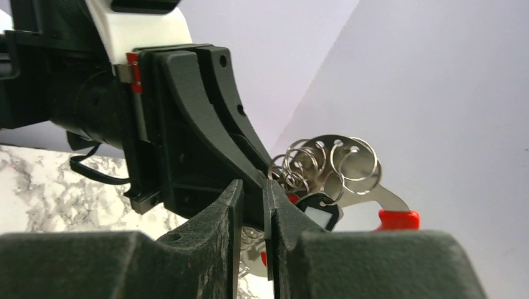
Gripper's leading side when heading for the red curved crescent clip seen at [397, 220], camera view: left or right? right
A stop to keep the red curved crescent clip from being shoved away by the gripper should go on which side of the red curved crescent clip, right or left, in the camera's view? right
